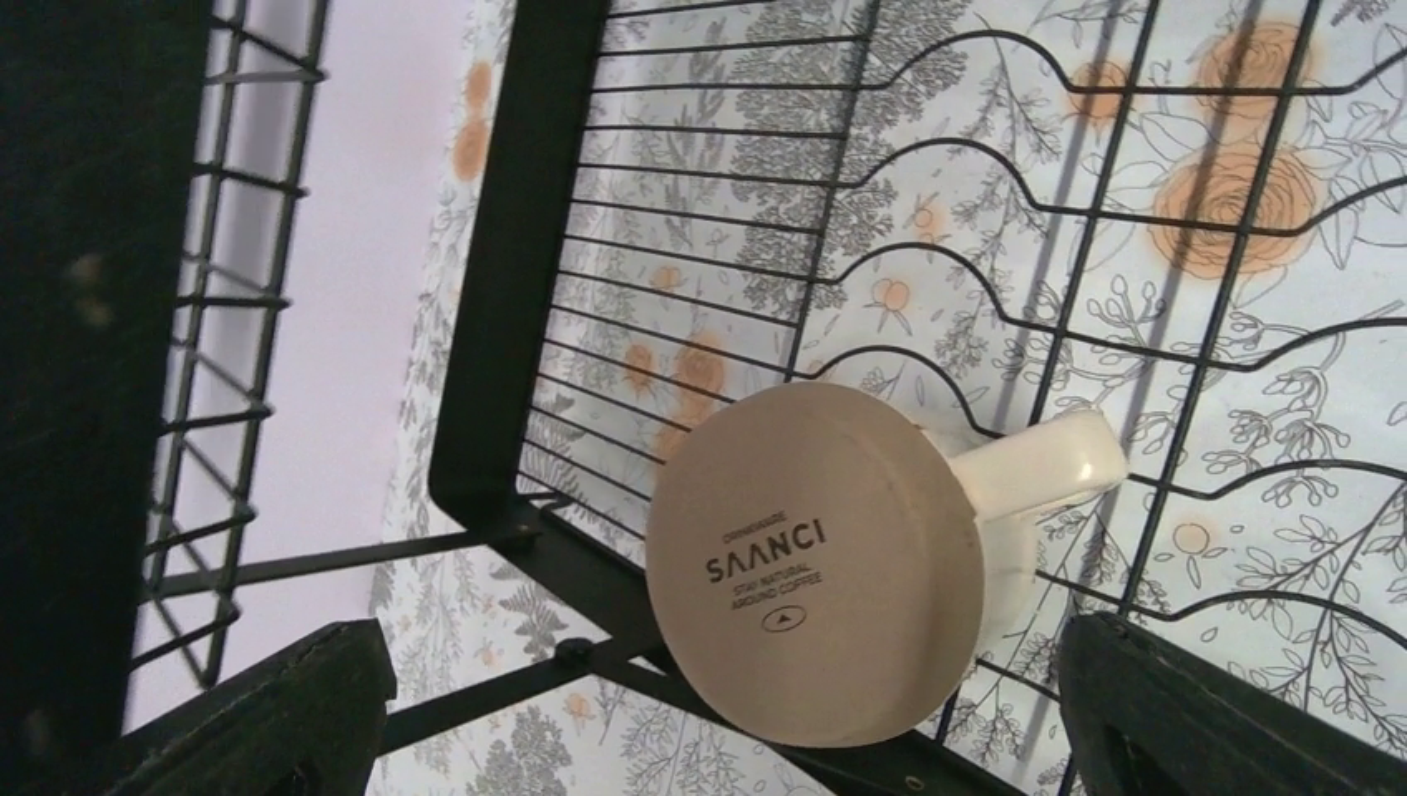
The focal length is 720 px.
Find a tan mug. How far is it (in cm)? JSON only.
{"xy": [813, 563], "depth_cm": 17.0}
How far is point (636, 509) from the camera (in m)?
0.353
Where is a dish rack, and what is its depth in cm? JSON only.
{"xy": [498, 249], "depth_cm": 33.6}
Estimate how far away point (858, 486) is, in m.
0.165
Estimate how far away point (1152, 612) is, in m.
0.215
